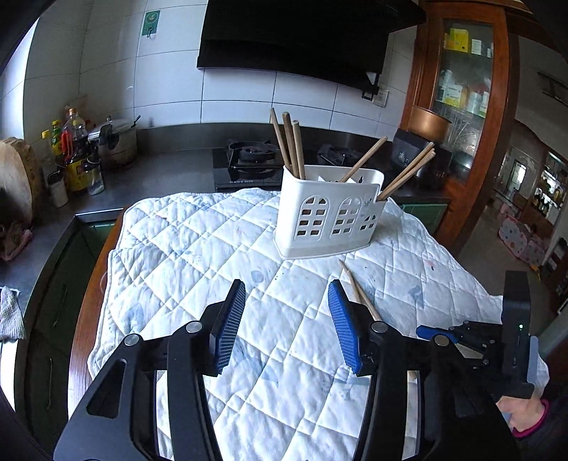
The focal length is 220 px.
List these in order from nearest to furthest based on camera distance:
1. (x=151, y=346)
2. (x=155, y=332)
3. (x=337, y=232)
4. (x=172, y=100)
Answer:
(x=151, y=346), (x=155, y=332), (x=337, y=232), (x=172, y=100)

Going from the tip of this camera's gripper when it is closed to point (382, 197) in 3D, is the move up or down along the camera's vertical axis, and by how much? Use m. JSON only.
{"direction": "up", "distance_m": 0.090}

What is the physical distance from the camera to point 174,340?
0.065 m

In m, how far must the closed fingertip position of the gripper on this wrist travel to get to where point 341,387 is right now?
0.170

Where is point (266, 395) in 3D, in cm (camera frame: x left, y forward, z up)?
(2.2, 18.2, -17.5)

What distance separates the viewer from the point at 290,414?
16.6cm

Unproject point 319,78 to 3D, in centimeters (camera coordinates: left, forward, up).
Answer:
(-15.1, 82.6, 69.8)

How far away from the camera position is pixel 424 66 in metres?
0.861

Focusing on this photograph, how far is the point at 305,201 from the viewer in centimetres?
30.7

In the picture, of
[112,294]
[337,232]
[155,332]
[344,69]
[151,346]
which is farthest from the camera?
[344,69]

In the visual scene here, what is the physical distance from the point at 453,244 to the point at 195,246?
4.100ft

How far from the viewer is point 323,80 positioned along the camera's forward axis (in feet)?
2.948

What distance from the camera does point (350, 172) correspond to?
294 millimetres

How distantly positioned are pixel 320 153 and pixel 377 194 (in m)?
0.714

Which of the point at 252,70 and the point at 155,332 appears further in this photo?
the point at 252,70

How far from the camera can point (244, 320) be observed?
0.852ft

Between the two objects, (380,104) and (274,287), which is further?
(380,104)

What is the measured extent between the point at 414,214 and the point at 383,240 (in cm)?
54.9

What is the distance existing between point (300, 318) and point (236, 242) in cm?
18.0

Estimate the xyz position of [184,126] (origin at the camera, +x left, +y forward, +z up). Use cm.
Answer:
(45.4, 81.8, 45.6)

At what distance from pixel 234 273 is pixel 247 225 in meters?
0.129

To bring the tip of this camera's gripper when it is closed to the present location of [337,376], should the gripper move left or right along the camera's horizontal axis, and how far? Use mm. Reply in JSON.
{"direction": "right", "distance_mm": 60}

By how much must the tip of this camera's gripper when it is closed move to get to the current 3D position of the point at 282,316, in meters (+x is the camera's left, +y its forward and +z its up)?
(0.005, 0.142, -0.079)

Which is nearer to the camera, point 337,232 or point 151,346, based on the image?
point 151,346

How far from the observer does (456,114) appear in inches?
32.38

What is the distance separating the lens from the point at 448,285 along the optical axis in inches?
13.76

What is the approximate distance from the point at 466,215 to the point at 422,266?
81.6 centimetres
